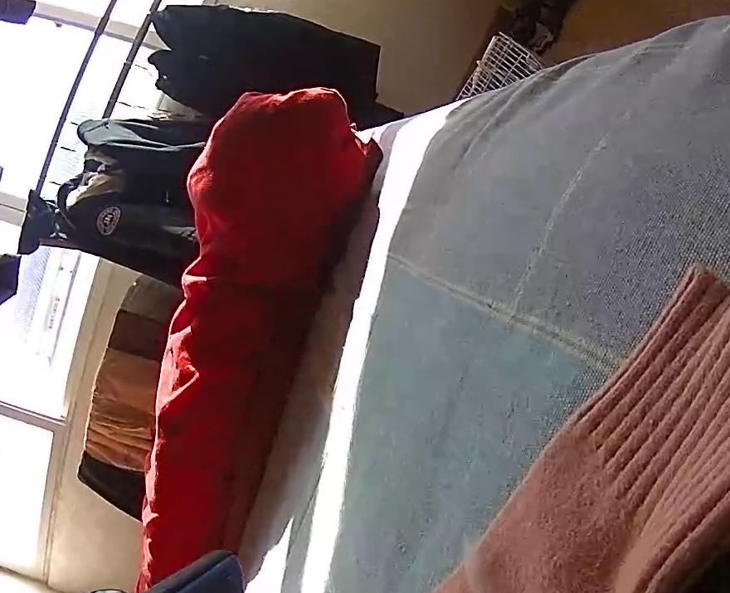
[request] Which of the spot at pixel (426,516) or the spot at pixel (553,355) is the shorter distance from the camera?
[reply] The spot at pixel (553,355).
[request] Distance from the spot at pixel (169,422) to the spot at pixel (151,489)?
[reply] About 9.4cm.
[request] which one closer to camera, the spot at pixel (533,158) or the spot at pixel (65,587)?
[reply] The spot at pixel (533,158).
[request] need distance the spot at pixel (426,516) to the spot at pixel (533,158)
[reply] About 16.7cm.
[request] What's the camera depth reading for the spot at pixel (169,422)?
[reply] About 63.5cm.
[request] Camera-wise, the spot at pixel (151,489) or the spot at pixel (116,50), which is closer?
[reply] The spot at pixel (151,489).
